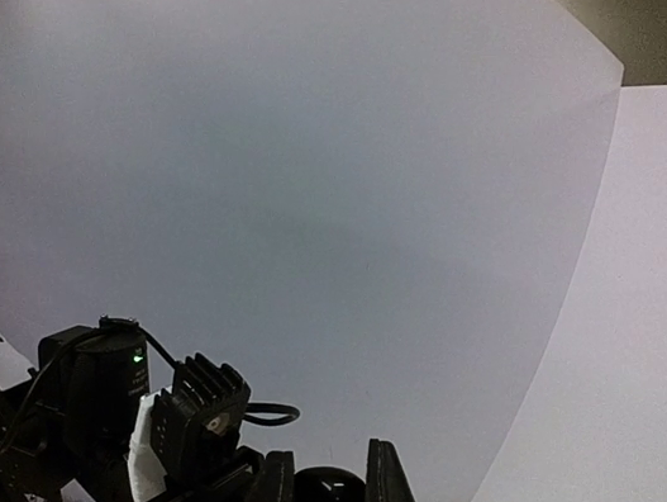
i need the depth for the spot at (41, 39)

Looks like 375 millimetres.

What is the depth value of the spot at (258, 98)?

473 millimetres, roughly.

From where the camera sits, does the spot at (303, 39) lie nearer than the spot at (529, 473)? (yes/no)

Yes.

